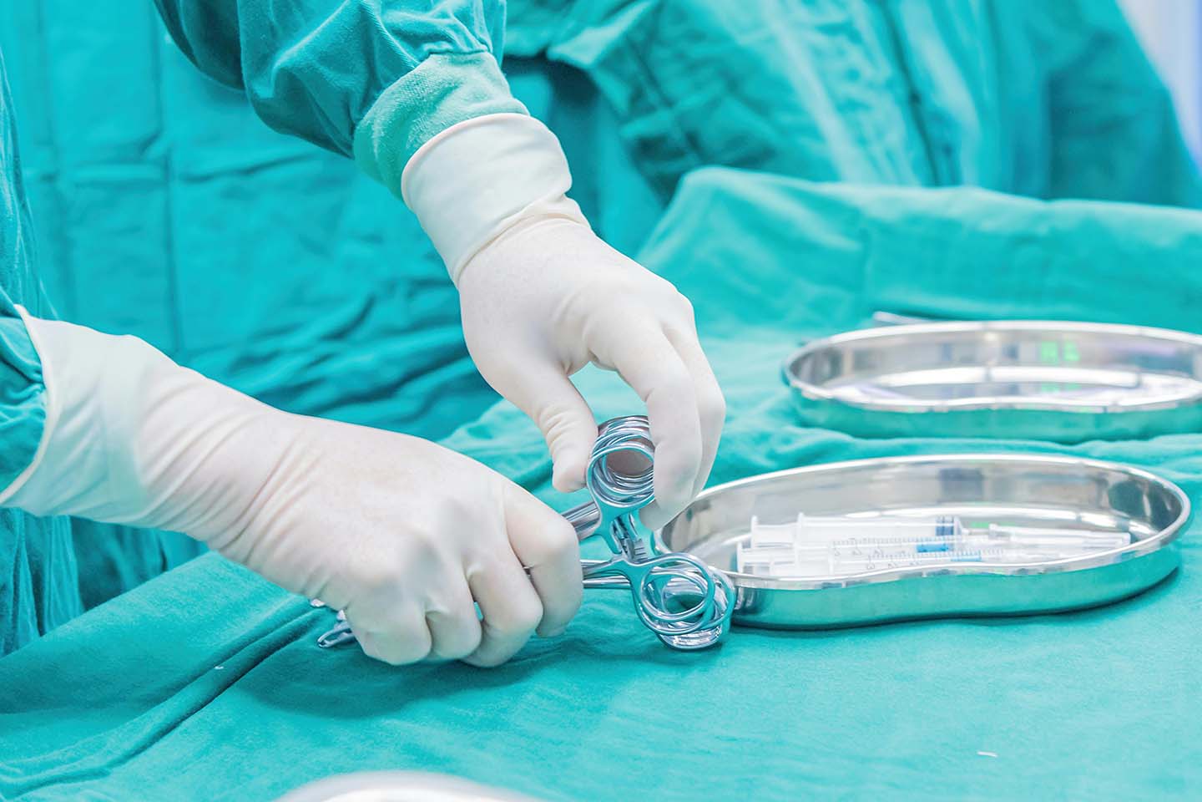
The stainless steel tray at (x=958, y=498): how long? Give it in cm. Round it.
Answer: 27
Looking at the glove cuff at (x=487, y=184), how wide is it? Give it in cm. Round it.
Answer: 8
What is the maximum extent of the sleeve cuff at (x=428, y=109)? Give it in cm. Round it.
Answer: 9
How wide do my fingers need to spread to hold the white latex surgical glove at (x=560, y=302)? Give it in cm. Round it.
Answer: 9
